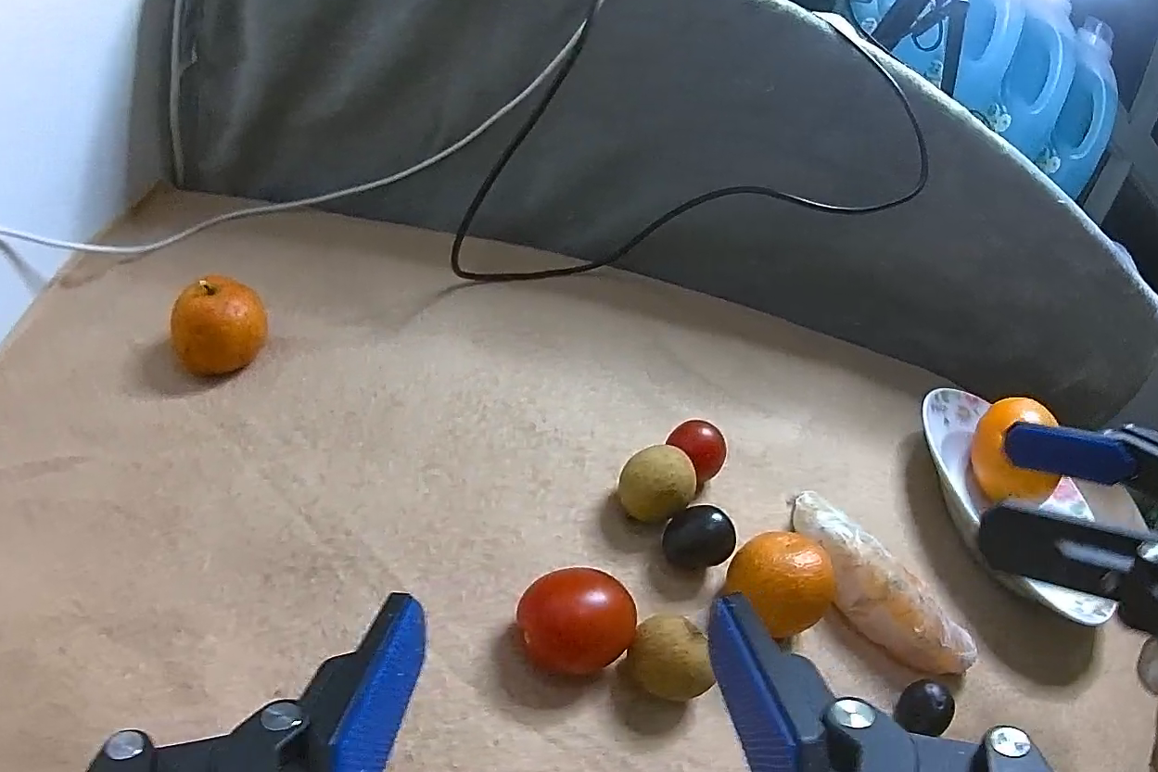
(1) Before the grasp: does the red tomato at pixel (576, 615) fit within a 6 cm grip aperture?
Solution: Yep.
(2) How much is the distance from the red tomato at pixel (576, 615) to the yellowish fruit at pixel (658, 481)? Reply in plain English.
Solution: My estimate is 6.3 cm.
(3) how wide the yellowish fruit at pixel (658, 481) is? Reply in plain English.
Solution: Best guess: 2.9 cm.
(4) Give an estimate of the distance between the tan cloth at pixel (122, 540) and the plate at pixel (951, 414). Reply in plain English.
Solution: About 41.5 cm, straight-line.
